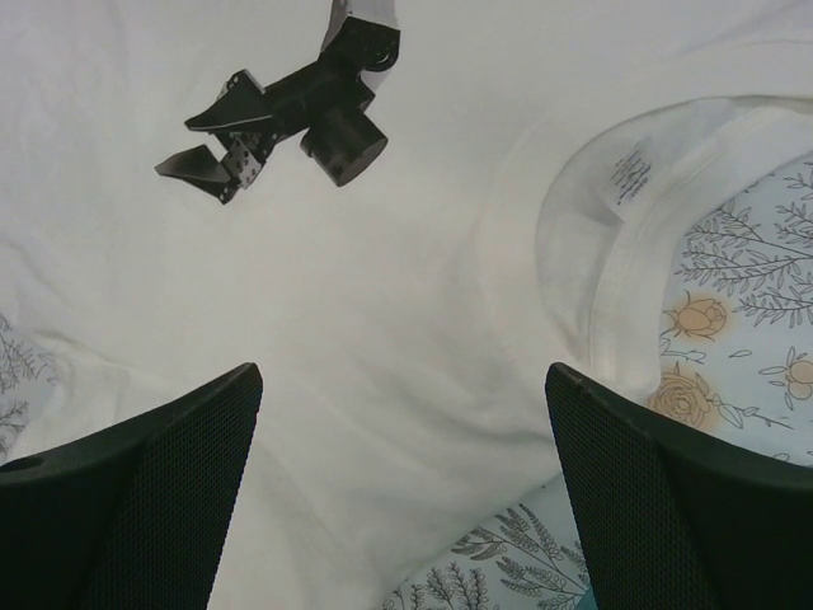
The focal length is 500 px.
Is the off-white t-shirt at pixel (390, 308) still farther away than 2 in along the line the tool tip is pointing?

yes

